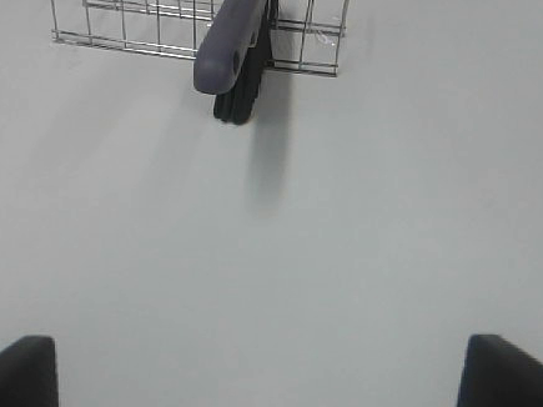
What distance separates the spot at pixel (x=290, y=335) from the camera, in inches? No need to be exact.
About 17in.

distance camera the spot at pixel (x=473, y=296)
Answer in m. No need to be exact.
Its depth is about 0.46m.

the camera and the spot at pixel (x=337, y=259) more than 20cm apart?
yep

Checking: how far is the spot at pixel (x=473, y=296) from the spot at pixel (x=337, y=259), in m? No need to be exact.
About 0.10m apart.

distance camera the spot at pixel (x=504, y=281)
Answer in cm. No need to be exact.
Roughly 47cm from the viewpoint.

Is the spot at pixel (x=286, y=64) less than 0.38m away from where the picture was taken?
nope

